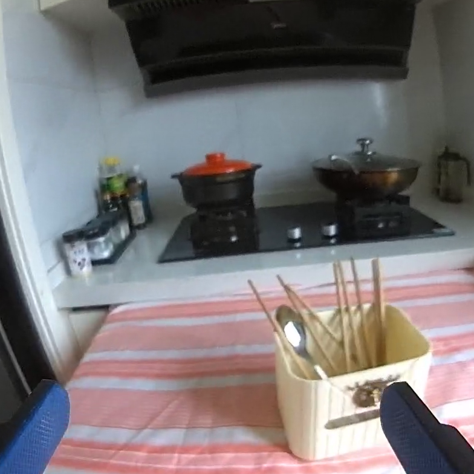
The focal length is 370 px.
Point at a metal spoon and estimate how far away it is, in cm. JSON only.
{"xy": [291, 326], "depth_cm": 42.6}
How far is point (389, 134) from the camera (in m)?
1.162
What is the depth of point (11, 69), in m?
0.634
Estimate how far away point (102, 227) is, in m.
0.930
